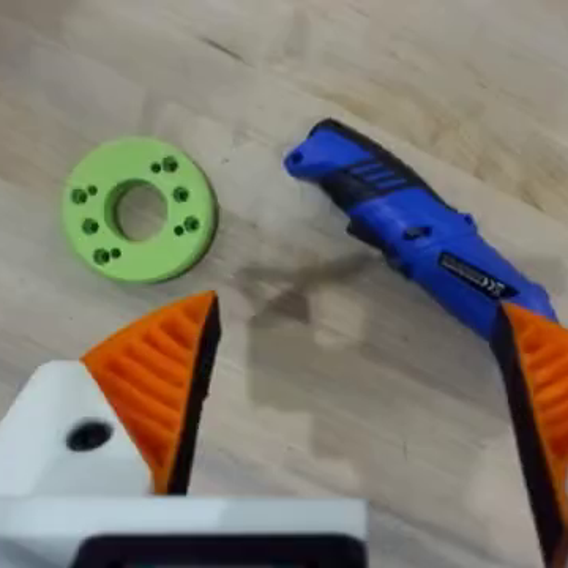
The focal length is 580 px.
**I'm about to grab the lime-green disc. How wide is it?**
About 79 millimeters.

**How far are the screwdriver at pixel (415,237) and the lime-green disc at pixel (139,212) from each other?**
About 158 millimeters.

